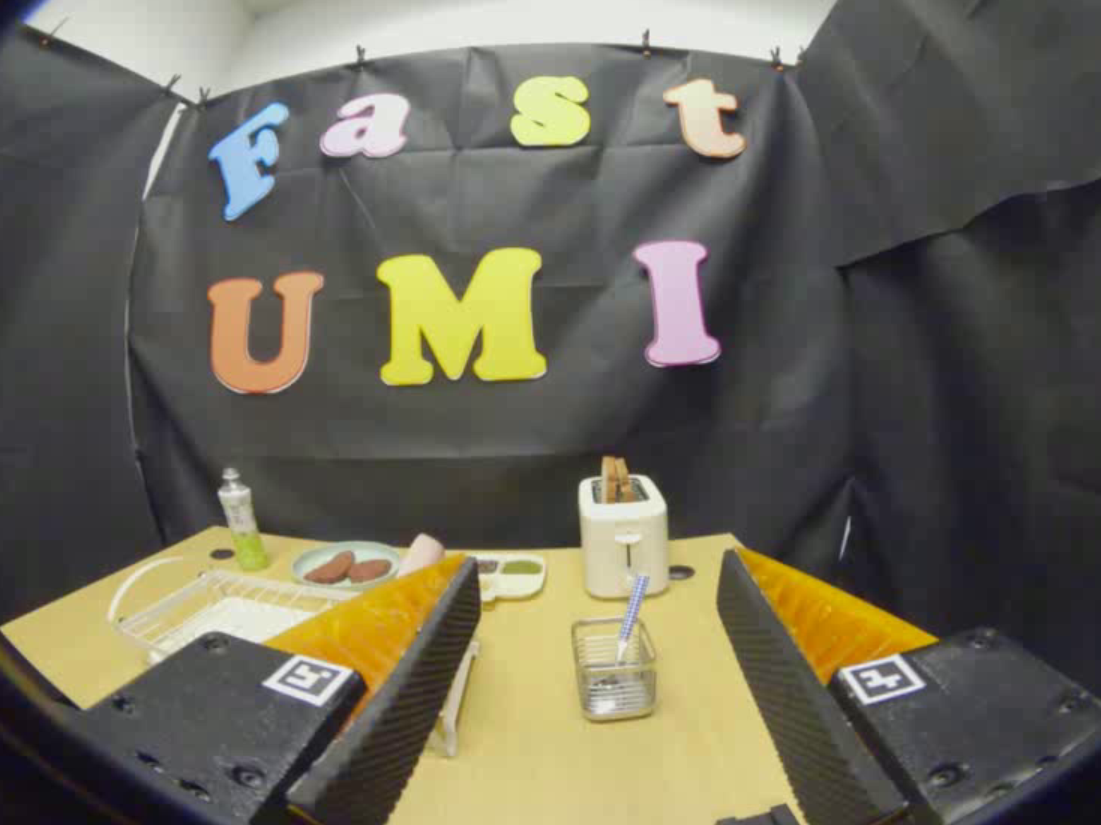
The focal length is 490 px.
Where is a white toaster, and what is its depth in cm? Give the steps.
Location: (621, 527)
Edge pixels: (580, 539), (666, 533)
Apparent span = sqrt((666 - 580)**2 + (539 - 533)**2) = 86 px
Actual span ~ 12.0 cm
Distance = focal length * actual span / apparent span = 490 * 12.0 / 86 = 68.4 cm
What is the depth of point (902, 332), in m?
0.825
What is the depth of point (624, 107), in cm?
102.8
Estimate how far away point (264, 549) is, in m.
0.641
